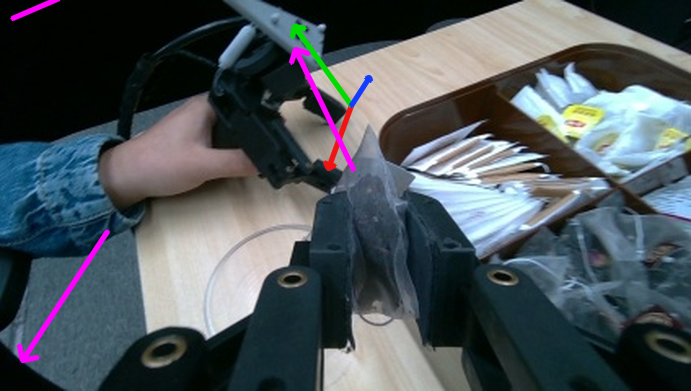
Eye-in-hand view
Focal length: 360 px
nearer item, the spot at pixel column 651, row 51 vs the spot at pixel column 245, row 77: The spot at pixel column 245, row 77
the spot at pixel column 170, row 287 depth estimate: 10.4in
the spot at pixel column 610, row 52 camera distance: 12.2in
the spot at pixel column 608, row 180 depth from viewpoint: 9.1in
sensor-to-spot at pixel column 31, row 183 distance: 10.0in
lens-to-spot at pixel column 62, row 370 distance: 33.8in
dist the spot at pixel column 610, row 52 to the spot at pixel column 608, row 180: 6.0in
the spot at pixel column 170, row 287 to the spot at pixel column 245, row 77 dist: 6.5in
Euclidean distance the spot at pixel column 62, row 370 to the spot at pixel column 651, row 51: 50.5in
